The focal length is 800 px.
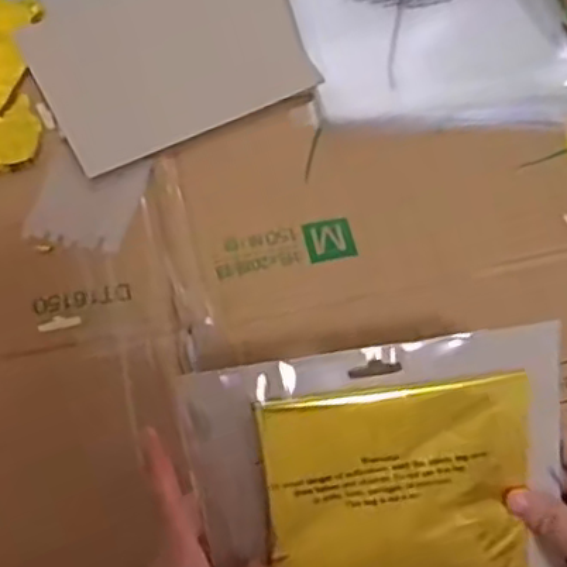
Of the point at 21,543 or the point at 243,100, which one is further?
the point at 243,100

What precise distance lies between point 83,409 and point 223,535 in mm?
142

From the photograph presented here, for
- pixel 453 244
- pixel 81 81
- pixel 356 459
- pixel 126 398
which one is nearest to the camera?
pixel 356 459

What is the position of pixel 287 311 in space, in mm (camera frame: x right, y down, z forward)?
(3, 19, 546)

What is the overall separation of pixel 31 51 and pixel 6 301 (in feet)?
0.74

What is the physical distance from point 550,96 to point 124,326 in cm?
38.1

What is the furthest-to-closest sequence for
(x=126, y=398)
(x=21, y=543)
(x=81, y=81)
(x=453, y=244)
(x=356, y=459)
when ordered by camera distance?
(x=81, y=81)
(x=453, y=244)
(x=126, y=398)
(x=21, y=543)
(x=356, y=459)

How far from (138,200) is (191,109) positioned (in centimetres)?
12.8

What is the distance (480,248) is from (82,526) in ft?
1.06

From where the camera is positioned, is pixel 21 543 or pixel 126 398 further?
pixel 126 398

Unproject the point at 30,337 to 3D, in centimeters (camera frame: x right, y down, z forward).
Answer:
(-16.5, 3.6, 53.3)

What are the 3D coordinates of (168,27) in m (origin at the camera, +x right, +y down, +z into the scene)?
(-0.093, -0.209, 0.685)

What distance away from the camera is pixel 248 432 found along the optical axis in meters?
0.40

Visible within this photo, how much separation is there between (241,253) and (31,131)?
189mm

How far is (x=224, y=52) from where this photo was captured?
68.8cm

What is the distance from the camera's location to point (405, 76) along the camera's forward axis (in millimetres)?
851

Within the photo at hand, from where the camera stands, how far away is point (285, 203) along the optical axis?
58.3 cm

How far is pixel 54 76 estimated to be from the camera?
0.65 m

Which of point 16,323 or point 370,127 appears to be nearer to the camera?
point 16,323

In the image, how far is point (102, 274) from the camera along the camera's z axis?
1.829 ft

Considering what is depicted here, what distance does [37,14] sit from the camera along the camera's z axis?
0.68 m

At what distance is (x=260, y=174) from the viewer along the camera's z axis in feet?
1.95

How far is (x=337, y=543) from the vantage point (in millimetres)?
427
